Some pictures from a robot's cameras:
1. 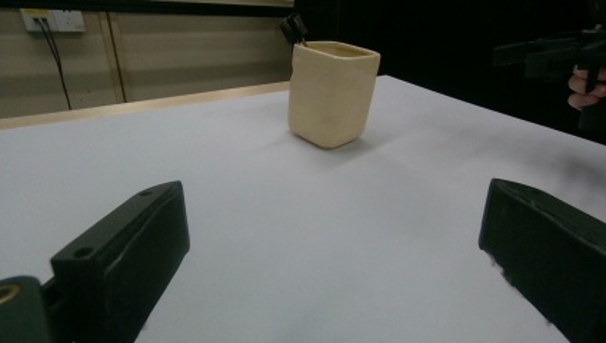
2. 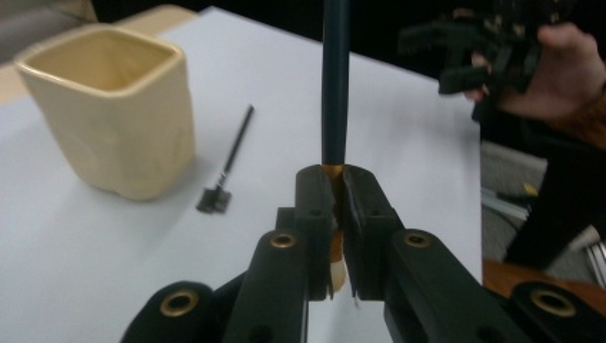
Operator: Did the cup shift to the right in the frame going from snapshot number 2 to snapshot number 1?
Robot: yes
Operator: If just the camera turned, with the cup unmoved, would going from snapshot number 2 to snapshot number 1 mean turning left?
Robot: yes
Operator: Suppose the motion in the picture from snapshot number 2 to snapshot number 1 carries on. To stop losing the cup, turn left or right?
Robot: right
